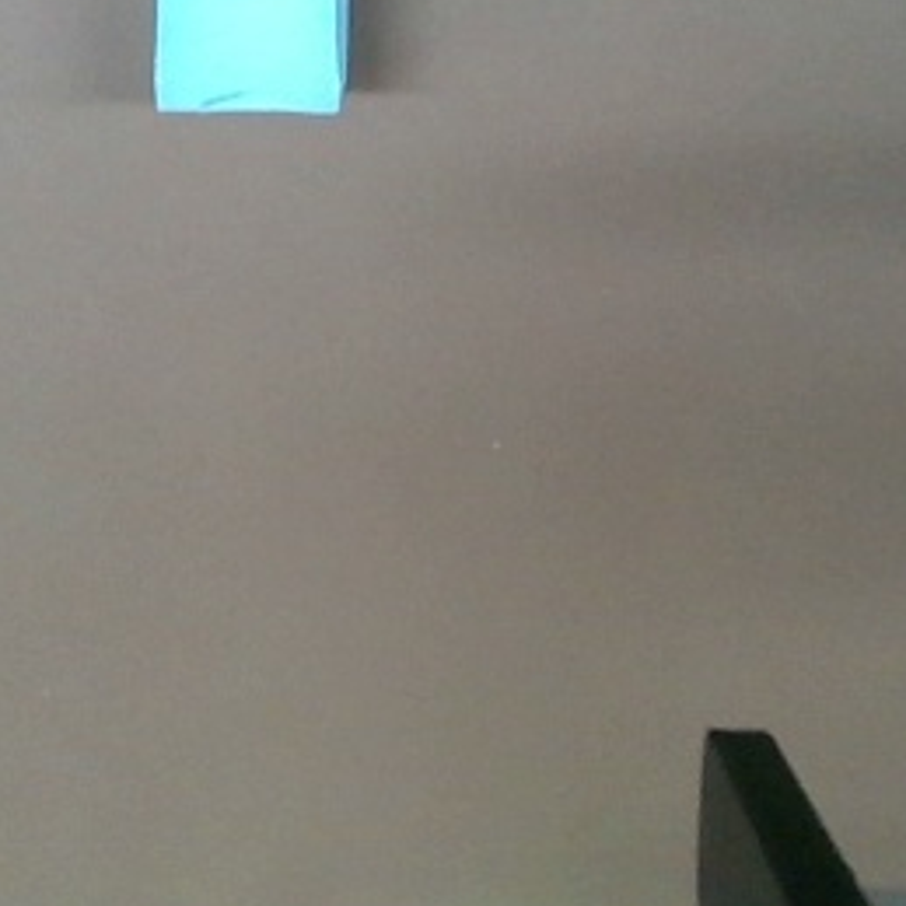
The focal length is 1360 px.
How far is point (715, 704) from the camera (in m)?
0.588
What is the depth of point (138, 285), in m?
0.529
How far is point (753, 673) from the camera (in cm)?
58.2
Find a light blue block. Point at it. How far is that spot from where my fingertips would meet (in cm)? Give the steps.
Where the fingertips would meet: pixel (303, 807), depth ≈ 16.4 cm
Light blue block: pixel (250, 36), depth ≈ 44.1 cm
Forward = object depth − fingertip depth = 44.1 − 16.4 = 27.7 cm
Right of the fingertips ≈ -3.5 cm
Down from the fingertips ≈ -14.6 cm
Straight-line distance = √(forward² + right² + down²) = √(27.7² + (-3.5)² + (-14.6)²) = 31.5 cm
